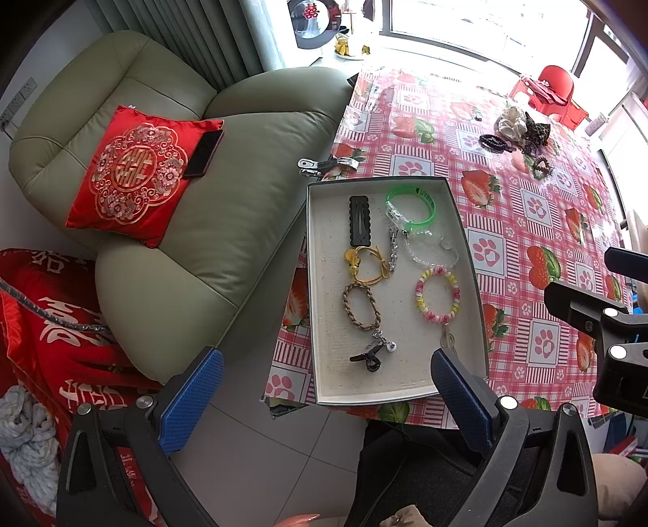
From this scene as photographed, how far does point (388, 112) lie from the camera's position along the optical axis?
43.1cm

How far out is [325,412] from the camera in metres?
0.796

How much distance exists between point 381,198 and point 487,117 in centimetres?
39.9

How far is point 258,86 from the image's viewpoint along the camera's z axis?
0.622m

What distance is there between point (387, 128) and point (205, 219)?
1.424ft

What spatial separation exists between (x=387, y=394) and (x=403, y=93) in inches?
24.13

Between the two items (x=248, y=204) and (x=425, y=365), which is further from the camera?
(x=248, y=204)

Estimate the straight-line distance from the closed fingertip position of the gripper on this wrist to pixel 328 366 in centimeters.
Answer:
18.3

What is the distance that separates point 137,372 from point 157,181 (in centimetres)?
52.4

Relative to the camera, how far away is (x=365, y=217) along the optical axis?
0.346 meters

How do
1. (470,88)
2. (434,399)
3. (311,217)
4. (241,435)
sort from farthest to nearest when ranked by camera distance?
(241,435)
(470,88)
(311,217)
(434,399)

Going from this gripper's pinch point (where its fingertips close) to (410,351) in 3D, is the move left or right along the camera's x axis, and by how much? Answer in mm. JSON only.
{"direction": "right", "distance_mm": 104}

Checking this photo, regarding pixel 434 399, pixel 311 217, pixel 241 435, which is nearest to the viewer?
pixel 434 399

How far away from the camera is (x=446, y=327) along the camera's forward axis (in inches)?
11.33

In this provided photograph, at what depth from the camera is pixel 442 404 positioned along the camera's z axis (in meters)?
0.268

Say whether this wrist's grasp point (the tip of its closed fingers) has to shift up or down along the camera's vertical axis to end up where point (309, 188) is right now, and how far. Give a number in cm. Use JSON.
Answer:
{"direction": "up", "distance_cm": 16.2}

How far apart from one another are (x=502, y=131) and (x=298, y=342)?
588mm

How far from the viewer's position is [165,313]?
1.424ft

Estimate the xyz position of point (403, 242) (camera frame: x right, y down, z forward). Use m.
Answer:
(0.106, -0.048, 0.333)

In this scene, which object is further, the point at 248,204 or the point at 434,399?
the point at 248,204

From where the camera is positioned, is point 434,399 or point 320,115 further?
point 320,115

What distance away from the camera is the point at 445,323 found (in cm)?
28.8

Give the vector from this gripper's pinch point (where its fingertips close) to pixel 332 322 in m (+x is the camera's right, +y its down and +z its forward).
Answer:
(0.008, 0.022, 0.182)

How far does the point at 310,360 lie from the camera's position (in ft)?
0.987

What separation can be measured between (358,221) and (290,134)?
362 mm

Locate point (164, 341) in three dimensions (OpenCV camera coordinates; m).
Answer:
(-0.326, 0.129, 0.414)

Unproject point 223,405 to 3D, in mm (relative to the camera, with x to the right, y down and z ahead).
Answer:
(-407, 505, 835)
